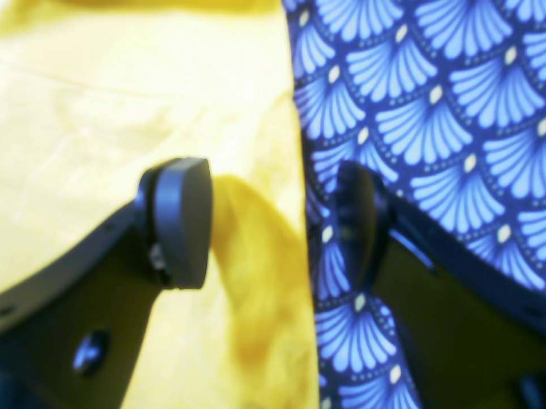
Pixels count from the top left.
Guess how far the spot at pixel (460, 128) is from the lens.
113 millimeters from the camera.
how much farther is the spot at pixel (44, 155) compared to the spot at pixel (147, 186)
By about 57 millimeters.
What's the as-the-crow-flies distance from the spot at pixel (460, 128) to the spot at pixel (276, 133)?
They're about 67 millimeters apart.
